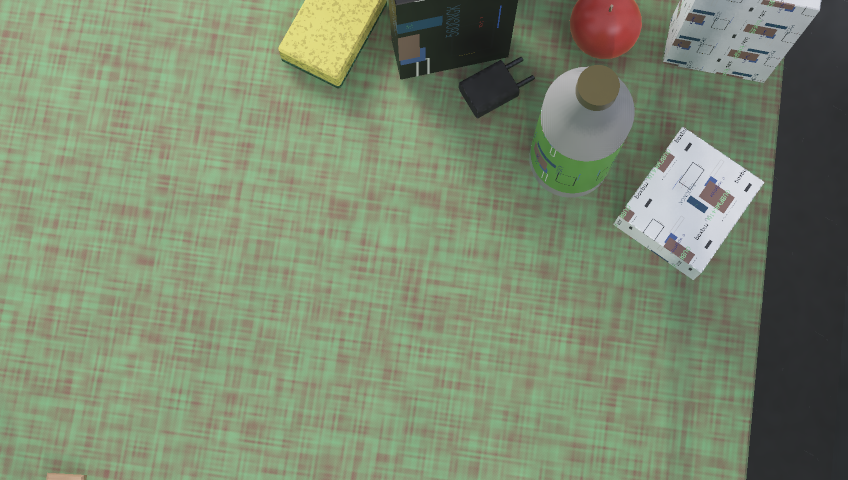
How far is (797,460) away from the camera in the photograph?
1985mm

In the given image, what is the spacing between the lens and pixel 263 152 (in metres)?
1.113

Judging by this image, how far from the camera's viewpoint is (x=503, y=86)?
3.620 ft

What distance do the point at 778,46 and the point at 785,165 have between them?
3.539 ft

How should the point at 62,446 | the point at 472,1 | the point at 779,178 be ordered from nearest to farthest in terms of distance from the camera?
the point at 472,1 < the point at 62,446 < the point at 779,178

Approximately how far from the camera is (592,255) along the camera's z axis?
109.4 cm

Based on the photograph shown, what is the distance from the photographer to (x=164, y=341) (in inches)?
42.53

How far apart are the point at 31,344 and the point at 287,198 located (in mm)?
242

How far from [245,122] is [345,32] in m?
0.115

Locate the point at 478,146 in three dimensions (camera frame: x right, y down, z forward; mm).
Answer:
(46, -79, 1114)

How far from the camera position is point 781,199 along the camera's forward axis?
2068mm

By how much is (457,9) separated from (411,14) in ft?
0.121

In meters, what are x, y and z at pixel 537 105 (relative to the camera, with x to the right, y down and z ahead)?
(0.097, -0.115, 1.121)

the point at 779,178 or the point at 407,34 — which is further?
the point at 779,178

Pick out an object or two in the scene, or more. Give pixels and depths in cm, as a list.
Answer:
- charger (491, 87): 110.3 cm

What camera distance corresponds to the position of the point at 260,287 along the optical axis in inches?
42.89

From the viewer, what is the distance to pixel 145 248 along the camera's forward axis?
1096 mm

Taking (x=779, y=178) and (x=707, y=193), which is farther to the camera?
(x=779, y=178)
